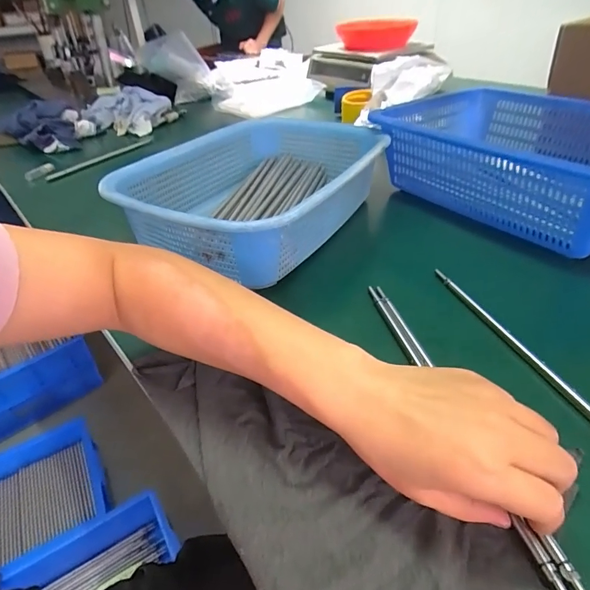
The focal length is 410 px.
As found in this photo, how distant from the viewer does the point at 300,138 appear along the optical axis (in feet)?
1.98

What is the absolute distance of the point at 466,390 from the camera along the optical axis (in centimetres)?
21.5

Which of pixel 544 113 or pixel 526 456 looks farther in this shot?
pixel 544 113

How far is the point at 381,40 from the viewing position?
89.8 cm

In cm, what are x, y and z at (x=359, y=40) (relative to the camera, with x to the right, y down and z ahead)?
(14.3, -56.2, 89.9)

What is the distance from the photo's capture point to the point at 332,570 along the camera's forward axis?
21.4cm

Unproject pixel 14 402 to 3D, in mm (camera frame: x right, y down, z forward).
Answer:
(-736, 283, 1069)

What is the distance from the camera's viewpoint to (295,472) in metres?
0.26

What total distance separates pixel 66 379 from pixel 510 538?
119.9 centimetres

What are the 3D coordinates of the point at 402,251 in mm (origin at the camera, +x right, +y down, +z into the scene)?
(165, -67, 626)

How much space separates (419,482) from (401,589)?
0.06 meters

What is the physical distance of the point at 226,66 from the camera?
1.06 meters

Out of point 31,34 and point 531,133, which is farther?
point 31,34

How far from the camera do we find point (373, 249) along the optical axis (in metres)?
0.67

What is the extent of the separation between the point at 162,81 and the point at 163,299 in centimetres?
96.6

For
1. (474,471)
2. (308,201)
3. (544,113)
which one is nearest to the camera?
(474,471)

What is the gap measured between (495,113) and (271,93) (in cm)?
58.0

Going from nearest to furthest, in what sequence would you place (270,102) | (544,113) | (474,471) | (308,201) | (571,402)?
(474,471) → (571,402) → (308,201) → (544,113) → (270,102)

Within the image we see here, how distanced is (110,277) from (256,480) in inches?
6.32

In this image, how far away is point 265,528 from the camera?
23.4cm

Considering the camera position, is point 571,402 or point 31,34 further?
point 31,34

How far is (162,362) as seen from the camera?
34.1cm

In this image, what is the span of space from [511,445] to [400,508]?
0.270 feet
